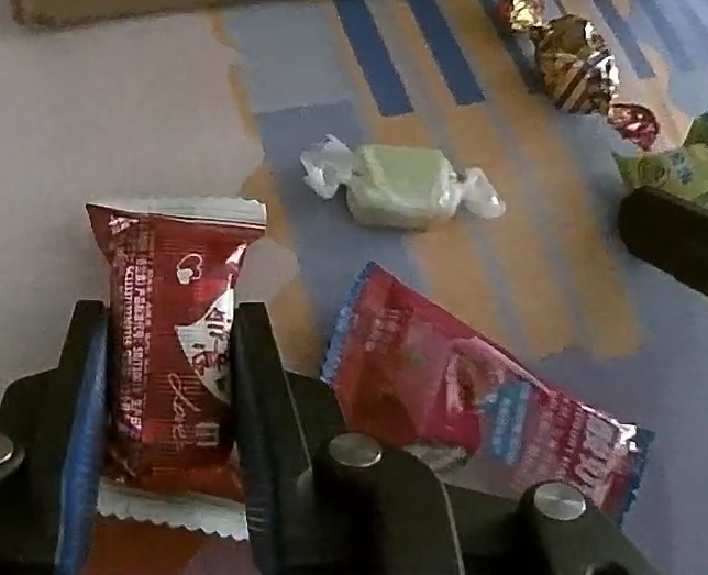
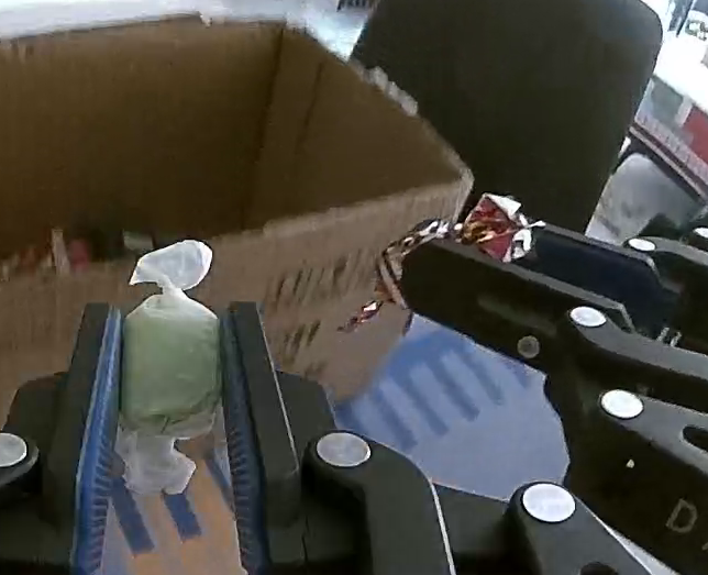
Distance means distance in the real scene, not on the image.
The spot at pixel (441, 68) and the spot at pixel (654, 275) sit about 71.1 cm from each other.
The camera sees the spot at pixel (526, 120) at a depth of 76.4 cm.
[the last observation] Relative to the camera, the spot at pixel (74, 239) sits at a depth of 34.5 cm.
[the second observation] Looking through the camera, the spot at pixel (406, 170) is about 29.5 cm away.
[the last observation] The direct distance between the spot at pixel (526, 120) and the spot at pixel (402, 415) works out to 50.4 cm.
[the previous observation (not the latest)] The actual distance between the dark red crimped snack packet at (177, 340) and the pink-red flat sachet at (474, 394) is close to 5.9 cm.
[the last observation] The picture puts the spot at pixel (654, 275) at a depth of 15.6 cm.
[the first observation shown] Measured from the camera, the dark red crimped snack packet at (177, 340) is 10.6 cm away.
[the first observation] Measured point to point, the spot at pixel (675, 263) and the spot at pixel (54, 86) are 15.5 cm apart.
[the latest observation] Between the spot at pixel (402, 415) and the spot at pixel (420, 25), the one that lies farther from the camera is the spot at pixel (420, 25).
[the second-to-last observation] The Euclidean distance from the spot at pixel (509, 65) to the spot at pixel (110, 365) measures 13.8 cm.
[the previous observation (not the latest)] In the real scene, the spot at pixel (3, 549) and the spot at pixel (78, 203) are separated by 8.8 cm, point to point.
